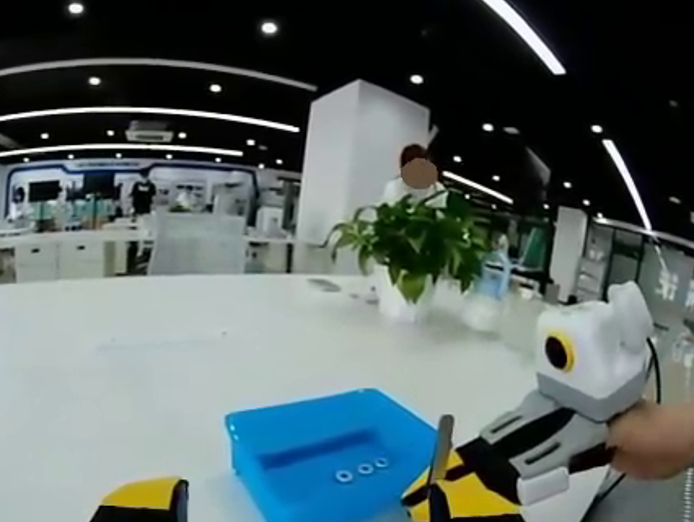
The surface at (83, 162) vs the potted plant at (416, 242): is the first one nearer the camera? Nope.
